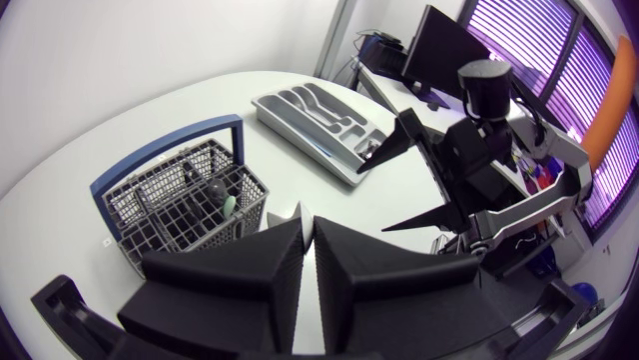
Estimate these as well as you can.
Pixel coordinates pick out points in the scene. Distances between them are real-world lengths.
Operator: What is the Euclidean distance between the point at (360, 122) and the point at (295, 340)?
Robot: 0.643 m
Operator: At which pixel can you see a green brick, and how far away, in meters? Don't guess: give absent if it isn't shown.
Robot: absent
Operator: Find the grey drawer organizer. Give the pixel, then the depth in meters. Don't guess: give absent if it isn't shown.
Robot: (315, 110), 0.736 m
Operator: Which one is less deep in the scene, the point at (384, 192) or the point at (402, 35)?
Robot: The point at (384, 192)
